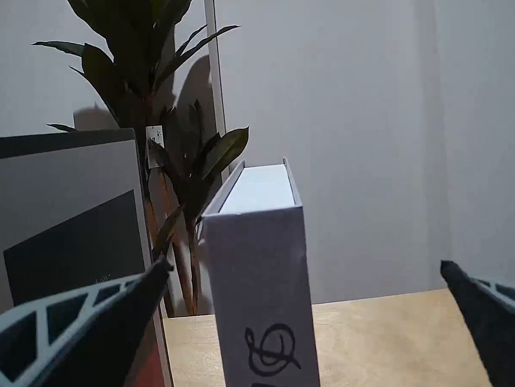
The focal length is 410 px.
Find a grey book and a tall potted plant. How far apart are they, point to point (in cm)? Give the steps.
Grey book: at (253, 224), depth ≈ 12.3 cm
Tall potted plant: at (136, 12), depth ≈ 108.8 cm
Gap across the image ≈ 62.7 cm
Depth gap = 108.8 − 12.3 = 96.5 cm
Straight-line distance = √(gap across the image² + depth gap²) = √(62.7² + 96.5²) = 115.1 cm
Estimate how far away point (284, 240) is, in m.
0.124
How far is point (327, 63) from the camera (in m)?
1.612
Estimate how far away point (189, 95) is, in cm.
138.9
